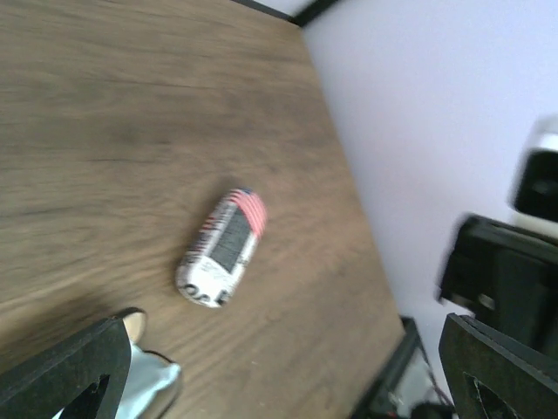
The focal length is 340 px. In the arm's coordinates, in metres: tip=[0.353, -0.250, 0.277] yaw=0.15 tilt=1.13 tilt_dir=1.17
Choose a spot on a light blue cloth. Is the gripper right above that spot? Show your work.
Light blue cloth: at (150, 375)
Spot straight below the gripper: (23, 361)
Gap right in the picture ≈ 0.085 m
Gap up in the picture ≈ -0.010 m
Picture right, in the arm's axes = (cos(yaw), sin(yaw)) = (cos(0.15), sin(0.15)) = (0.989, 0.149)
Picture up, in the arm's axes = (-sin(yaw), cos(yaw)) = (-0.149, 0.989)
Move = gap right × picture right + gap up × picture up = 0.085 × (0.989, 0.149) + (-0.010) × (-0.149, 0.989) = (0.086, 0.003) m
Target = tip + move = (0.353, -0.250) + (0.086, 0.003) = (0.439, -0.247) m
Distance to move = √(0.086² + 0.003²) = 0.086 m
Lined up (within 0.02 m)? 0.086 ≥ 0.02, so no
